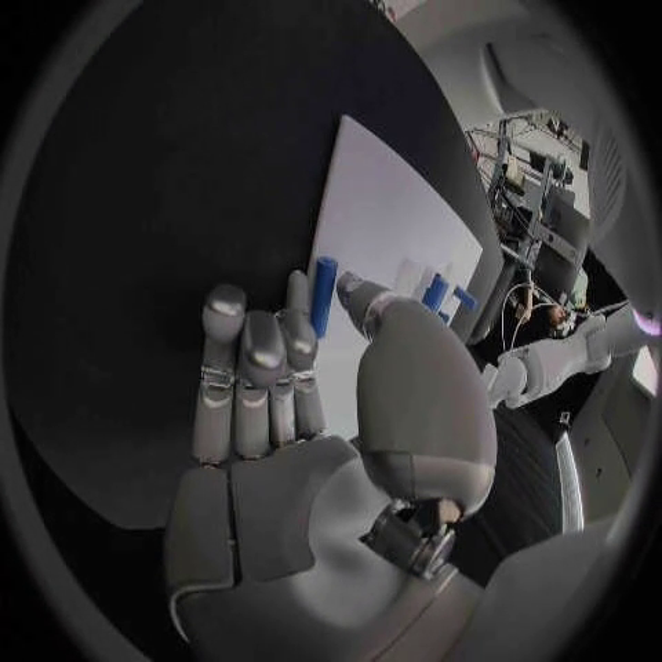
Of the short blue peg at pixel (323, 295) and the spot at (469, 277), the lower depth value goes to the short blue peg at pixel (323, 295).
distance from the spot at (469, 277) to the short blue peg at pixel (323, 295) is roughly 369 millimeters
Given the spot at (317, 251) and the spot at (346, 395), the farther one from the lens is the spot at (346, 395).
The distance between the lens and the spot at (185, 226) is 82 millimeters.
